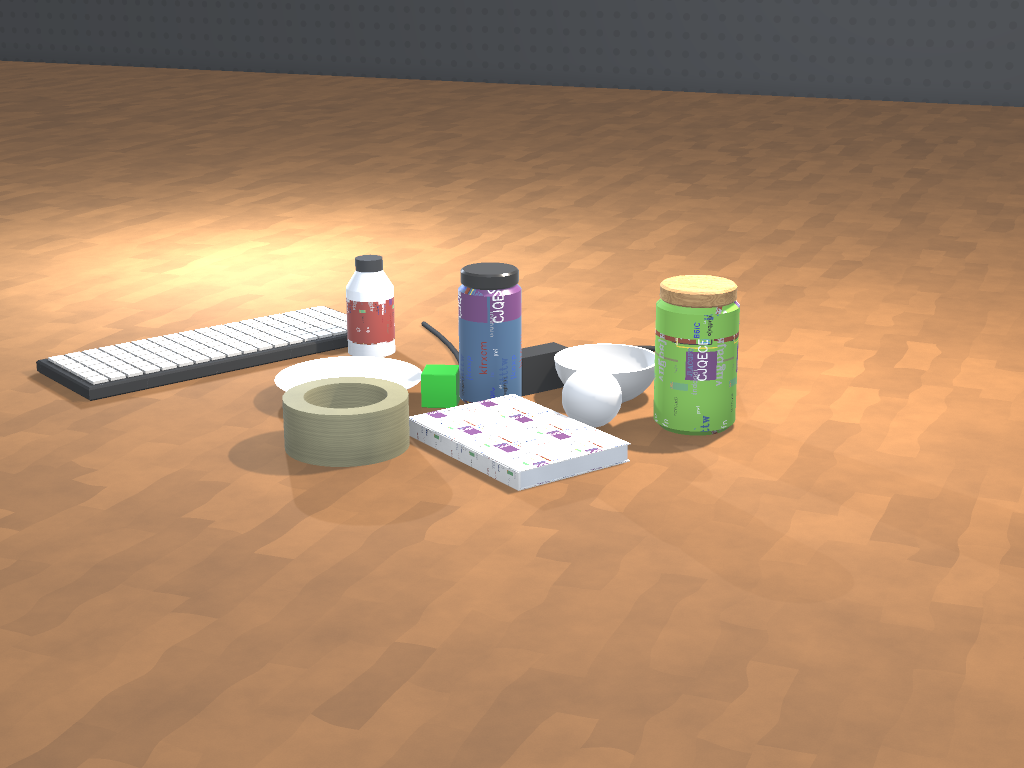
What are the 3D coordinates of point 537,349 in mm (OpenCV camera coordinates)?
(26, -35, 1569)

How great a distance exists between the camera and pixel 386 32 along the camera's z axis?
428.4 cm

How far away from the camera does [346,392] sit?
1.438m

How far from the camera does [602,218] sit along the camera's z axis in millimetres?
2414

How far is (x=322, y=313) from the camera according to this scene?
1803mm

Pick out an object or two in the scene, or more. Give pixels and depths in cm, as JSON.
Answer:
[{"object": "jar", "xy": [696, 354], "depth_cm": 140.6}]

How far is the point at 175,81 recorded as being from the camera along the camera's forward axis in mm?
4263

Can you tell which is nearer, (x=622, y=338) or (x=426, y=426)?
(x=426, y=426)

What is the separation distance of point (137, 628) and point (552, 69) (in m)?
3.243

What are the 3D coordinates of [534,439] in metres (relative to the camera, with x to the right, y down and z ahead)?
(0.020, 0.049, 1.376)

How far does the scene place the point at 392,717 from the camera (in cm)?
94.3

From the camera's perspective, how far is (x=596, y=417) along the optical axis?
143.3 cm

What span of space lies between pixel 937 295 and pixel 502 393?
2.317 ft

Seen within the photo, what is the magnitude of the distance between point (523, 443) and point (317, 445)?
0.181 m

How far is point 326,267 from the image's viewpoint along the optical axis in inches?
82.61

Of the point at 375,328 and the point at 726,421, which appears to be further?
the point at 375,328

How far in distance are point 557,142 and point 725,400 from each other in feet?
5.960
